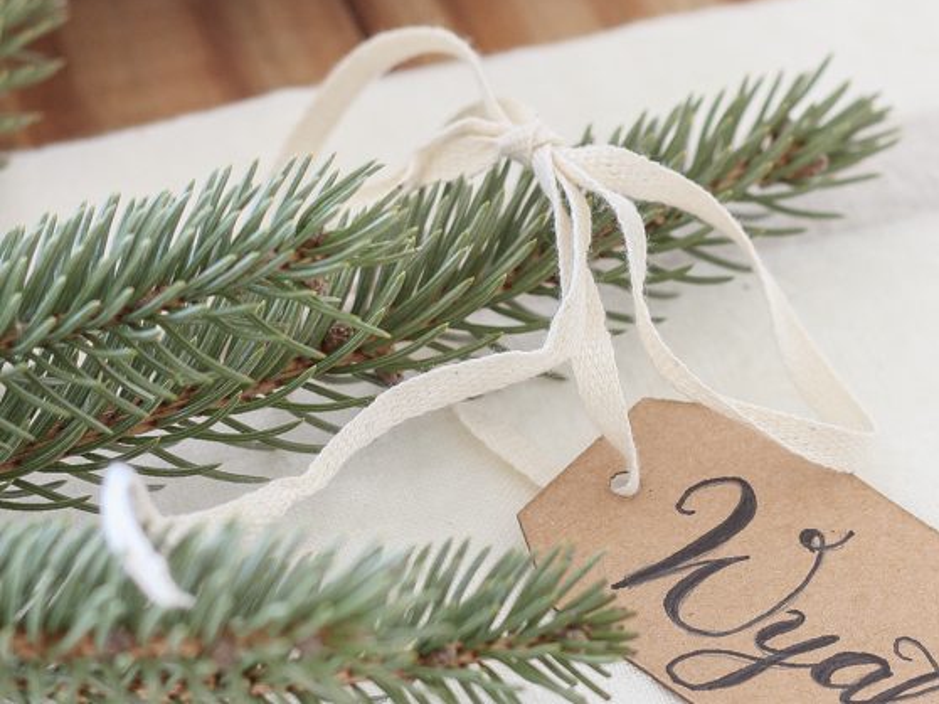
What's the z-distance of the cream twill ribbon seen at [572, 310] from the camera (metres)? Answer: The distance from the camera to the cream twill ribbon seen at [572, 310] comes out to 0.400 m.
